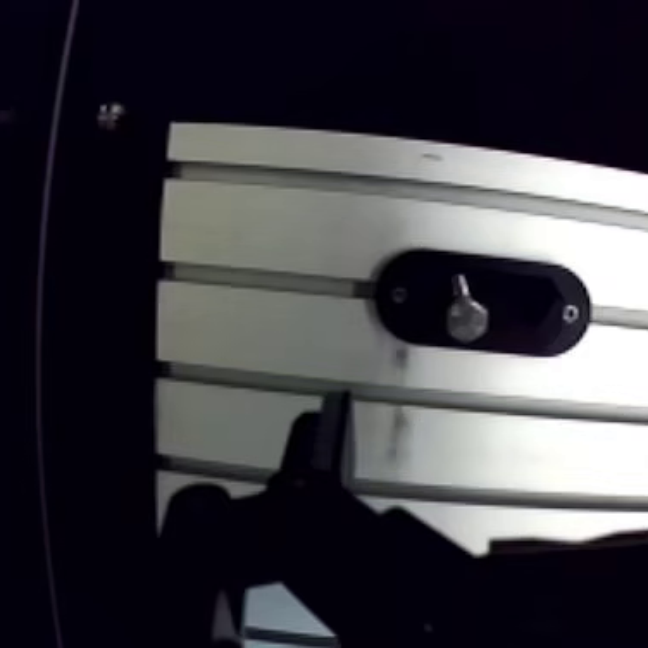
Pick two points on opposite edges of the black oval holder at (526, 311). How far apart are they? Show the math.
Physical size ≈ 10.6 cm
Opposite edges: (370, 291), (591, 314)
Apparent size = sqrt((591 - 370)^2 + (314 - 291)^2) = 222 px
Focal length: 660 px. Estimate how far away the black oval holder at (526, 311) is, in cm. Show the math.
Distance from the camera = focal length * physical size / apparent size = 660 * 10.6 / 222 = 31.5 cm
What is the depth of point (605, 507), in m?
0.340
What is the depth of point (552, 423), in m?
0.328
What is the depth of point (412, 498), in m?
0.334
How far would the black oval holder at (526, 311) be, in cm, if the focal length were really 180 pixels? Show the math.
Distance from the camera = focal length * physical size / apparent size = 180 * 10.6 / 222 = 8.6 cm
